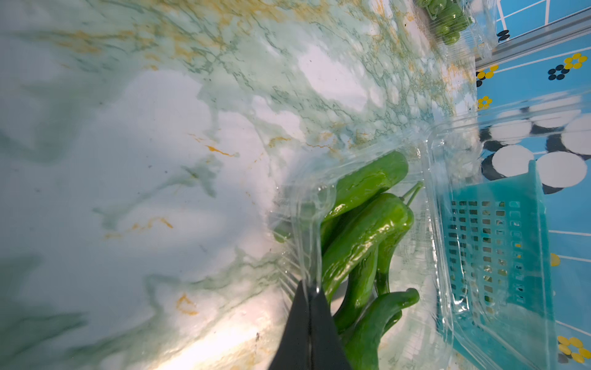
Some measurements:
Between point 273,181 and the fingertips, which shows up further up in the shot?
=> Point 273,181 is further up in the shot.
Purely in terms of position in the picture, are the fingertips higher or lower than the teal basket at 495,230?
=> The fingertips are lower in the picture.
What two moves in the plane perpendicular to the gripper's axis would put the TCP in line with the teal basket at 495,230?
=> Aligning the claw with the teal basket at 495,230 in the end effector's frame takes 8.9 inches right and 3.2 inches down.
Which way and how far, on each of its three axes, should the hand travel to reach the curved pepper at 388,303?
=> Estimate: 2.2 inches right, 1.9 inches down and 1.0 inches forward.
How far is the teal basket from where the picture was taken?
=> Close to 9.7 inches.
